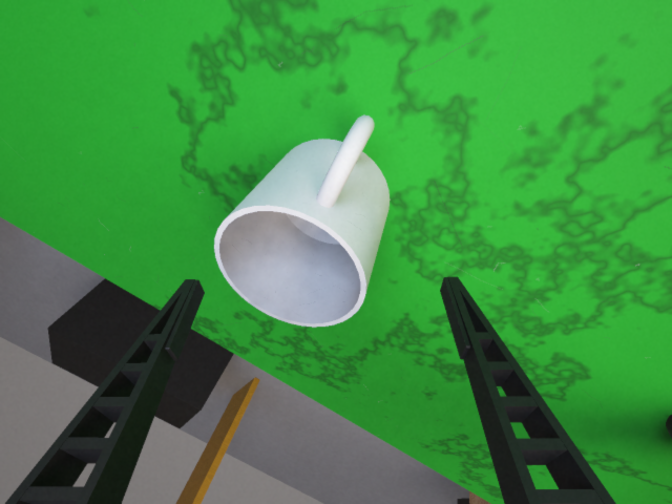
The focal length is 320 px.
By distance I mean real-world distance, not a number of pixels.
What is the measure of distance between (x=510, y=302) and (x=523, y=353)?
0.067 metres

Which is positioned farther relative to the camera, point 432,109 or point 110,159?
point 110,159

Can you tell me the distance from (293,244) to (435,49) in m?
0.157

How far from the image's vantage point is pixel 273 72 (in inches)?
7.83

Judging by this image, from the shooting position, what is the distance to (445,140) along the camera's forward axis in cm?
19.7

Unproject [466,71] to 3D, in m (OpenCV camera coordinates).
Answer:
(0.070, -0.096, 0.172)

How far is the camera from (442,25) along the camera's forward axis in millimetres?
163

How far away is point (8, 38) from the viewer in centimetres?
23.3

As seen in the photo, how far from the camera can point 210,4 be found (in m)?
0.185

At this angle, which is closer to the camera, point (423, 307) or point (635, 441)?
point (423, 307)

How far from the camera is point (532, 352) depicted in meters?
0.290

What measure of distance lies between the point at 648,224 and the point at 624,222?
12 mm

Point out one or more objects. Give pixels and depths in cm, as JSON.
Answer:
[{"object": "mug", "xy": [296, 249], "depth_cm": 25.3}]

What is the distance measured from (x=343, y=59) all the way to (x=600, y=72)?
0.129 meters

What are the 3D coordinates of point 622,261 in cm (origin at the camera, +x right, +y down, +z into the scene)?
(19.1, 0.7, 21.5)

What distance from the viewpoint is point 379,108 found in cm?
19.6

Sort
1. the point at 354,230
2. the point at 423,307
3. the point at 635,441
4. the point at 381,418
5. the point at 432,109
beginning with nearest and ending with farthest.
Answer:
the point at 354,230 → the point at 432,109 → the point at 423,307 → the point at 635,441 → the point at 381,418

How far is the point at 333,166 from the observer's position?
0.480 ft
